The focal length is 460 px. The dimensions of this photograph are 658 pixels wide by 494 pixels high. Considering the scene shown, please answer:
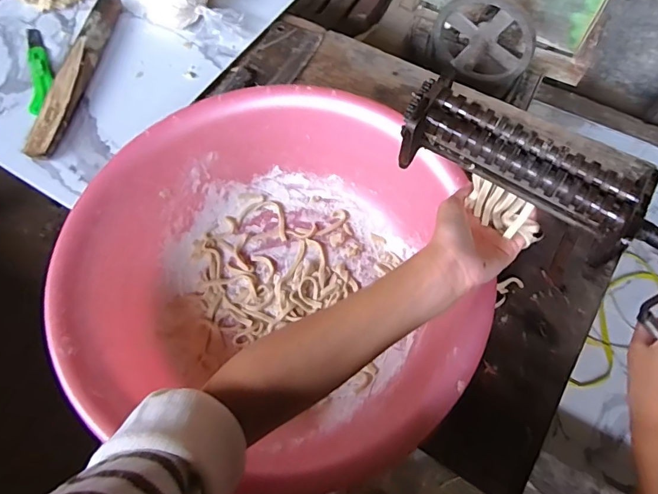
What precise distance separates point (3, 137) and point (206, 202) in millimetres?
326

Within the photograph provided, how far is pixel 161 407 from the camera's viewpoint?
311mm

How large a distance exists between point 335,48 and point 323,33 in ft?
0.120

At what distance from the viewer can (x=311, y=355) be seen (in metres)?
0.348

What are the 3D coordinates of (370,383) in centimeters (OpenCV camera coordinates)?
(4.5, 14.5, 49.3)

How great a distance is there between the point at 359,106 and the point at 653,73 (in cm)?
159.3

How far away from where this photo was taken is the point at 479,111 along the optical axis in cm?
34.1

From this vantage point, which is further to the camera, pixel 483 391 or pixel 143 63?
pixel 143 63

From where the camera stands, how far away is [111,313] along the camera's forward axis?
0.475 m

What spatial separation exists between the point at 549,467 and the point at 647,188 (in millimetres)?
923

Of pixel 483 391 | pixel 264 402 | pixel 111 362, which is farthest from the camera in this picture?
pixel 483 391

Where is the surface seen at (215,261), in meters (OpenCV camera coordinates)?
(-0.137, 0.017, 0.570)

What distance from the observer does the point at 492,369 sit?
19.67 inches

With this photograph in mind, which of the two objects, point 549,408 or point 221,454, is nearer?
point 221,454

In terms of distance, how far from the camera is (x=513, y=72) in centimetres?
90.3

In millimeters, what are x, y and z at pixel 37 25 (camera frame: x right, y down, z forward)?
(-468, -357, 768)

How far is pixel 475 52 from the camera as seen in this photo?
88.1cm

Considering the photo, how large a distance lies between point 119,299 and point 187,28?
470 mm

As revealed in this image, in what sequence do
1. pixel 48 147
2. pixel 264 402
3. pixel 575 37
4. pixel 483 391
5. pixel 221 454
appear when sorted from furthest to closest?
pixel 575 37 → pixel 48 147 → pixel 483 391 → pixel 264 402 → pixel 221 454

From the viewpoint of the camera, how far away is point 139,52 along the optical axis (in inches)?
28.56

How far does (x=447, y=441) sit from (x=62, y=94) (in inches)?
26.36

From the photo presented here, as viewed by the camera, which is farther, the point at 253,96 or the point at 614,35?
the point at 614,35

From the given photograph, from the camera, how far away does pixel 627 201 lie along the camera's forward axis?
1.015 feet
